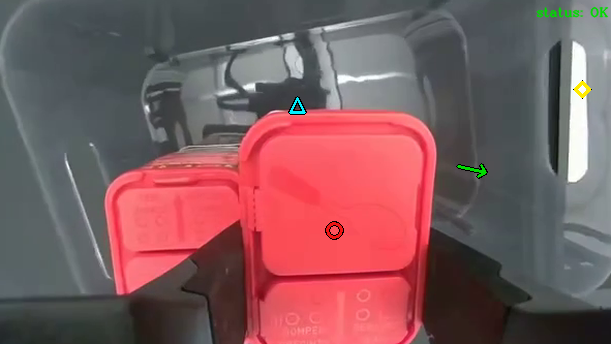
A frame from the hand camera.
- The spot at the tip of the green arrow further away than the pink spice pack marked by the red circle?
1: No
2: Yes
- 2: Yes
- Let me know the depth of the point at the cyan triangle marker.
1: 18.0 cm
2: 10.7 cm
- 1: 18.0 cm
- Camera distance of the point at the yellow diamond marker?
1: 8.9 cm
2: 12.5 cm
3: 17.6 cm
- 3: 17.6 cm
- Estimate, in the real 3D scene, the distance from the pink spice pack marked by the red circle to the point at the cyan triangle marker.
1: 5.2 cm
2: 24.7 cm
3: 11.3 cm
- 3: 11.3 cm
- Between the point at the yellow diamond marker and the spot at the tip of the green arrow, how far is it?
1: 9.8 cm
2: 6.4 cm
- 2: 6.4 cm
